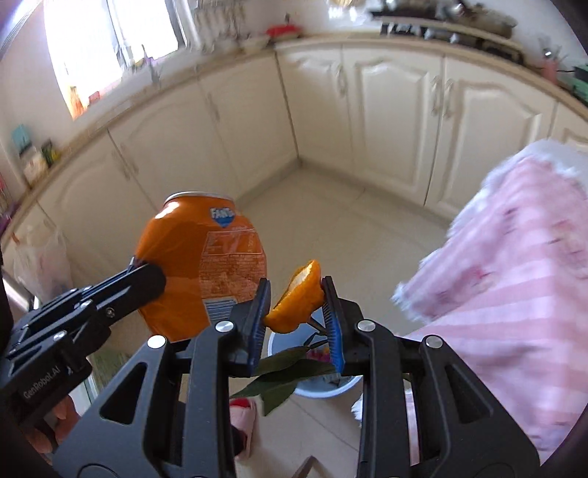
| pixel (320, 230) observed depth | 106.0 centimetres |
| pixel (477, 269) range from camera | 17.4 centimetres |
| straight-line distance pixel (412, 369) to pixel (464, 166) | 86.4 centimetres |
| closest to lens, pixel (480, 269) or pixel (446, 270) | pixel (480, 269) |
